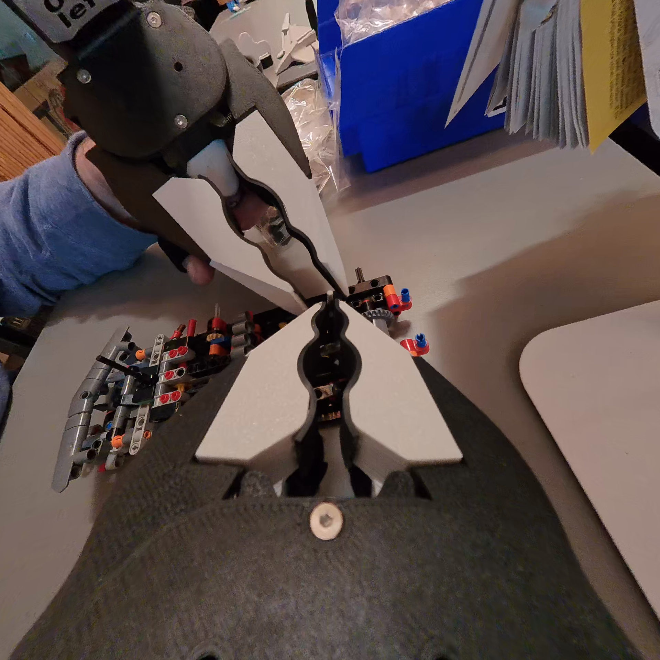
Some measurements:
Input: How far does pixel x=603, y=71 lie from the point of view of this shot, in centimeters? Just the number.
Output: 11.9
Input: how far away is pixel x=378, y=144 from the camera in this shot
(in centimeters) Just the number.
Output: 26.0
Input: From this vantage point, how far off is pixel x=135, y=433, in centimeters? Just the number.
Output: 17.8
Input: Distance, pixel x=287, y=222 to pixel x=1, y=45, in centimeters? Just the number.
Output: 366.8
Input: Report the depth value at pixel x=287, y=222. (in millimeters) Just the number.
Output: 144
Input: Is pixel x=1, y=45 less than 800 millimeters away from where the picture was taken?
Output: no
